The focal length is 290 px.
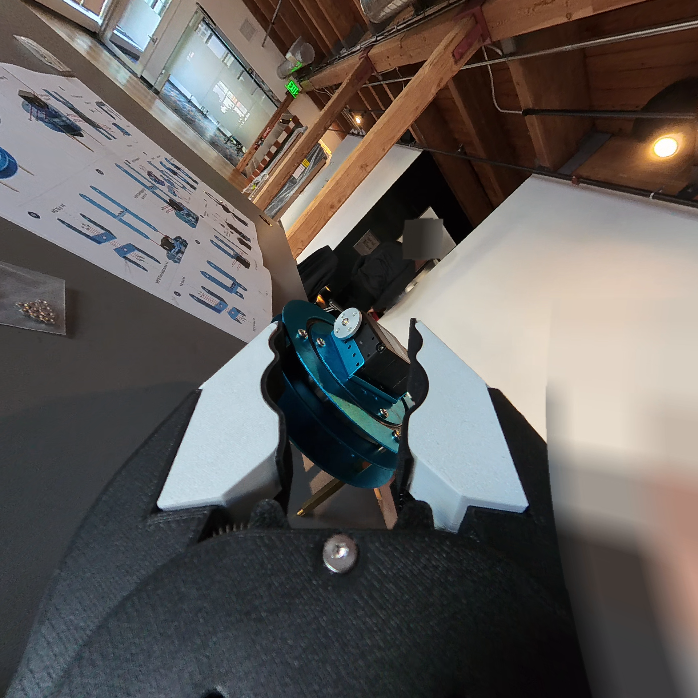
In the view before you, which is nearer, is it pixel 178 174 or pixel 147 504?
pixel 147 504

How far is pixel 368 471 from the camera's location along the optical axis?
0.141 meters

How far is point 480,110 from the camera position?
3.444 meters

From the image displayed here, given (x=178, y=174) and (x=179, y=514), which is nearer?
(x=179, y=514)

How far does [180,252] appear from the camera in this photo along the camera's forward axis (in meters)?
0.266

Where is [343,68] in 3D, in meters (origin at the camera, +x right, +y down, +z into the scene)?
(-0.086, -4.261, 4.455)

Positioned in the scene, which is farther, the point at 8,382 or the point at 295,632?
the point at 8,382

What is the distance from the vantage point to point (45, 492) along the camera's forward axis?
3.83 inches

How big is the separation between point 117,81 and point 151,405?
273.47 inches

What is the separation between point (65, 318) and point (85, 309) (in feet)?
0.045

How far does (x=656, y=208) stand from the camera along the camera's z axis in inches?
79.57

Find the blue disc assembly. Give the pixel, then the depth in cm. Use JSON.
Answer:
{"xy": [332, 408], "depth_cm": 12.9}

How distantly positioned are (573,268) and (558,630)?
2793 mm

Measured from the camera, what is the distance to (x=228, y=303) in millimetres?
273

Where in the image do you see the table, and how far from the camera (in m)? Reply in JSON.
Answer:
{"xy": [113, 358], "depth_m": 0.150}

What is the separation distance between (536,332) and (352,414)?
96.88 inches

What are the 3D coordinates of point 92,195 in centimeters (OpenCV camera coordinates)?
(-19.6, -11.7, 22.3)

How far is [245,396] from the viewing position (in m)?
0.089

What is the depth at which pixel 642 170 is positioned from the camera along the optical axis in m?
2.240
